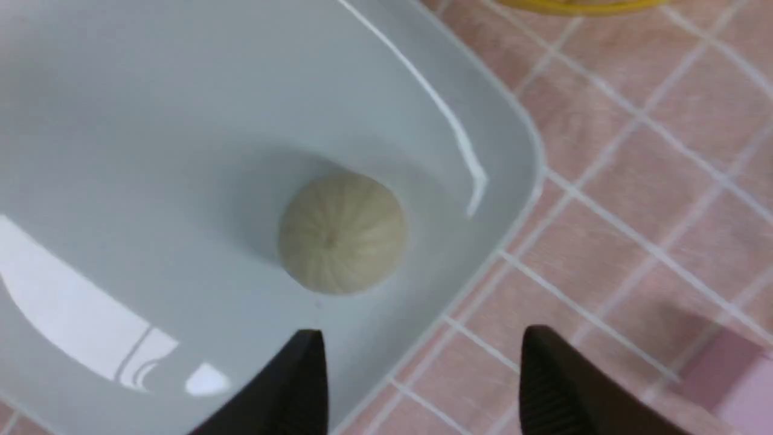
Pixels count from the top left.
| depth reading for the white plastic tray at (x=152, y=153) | 25.2cm |
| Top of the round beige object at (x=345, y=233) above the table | 4.2cm |
